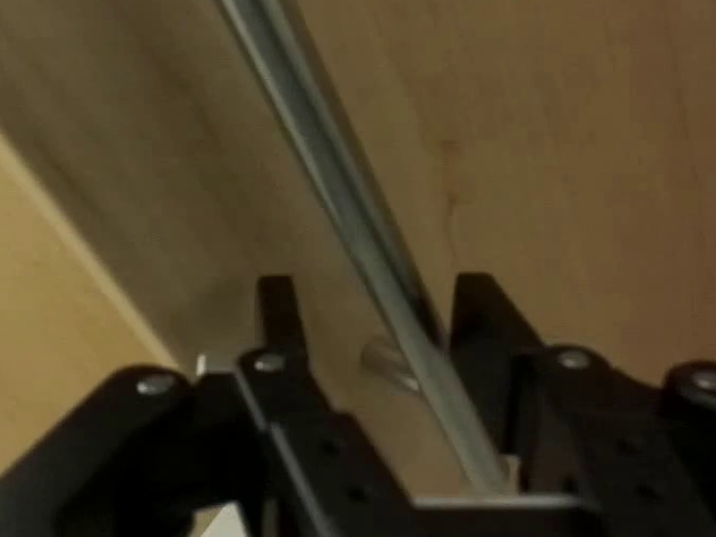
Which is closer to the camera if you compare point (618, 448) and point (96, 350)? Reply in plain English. Point (618, 448), it seems.
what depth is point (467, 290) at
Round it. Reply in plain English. 17 centimetres or so.
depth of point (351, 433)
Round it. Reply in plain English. Point (351, 433) sits about 10 centimetres away.
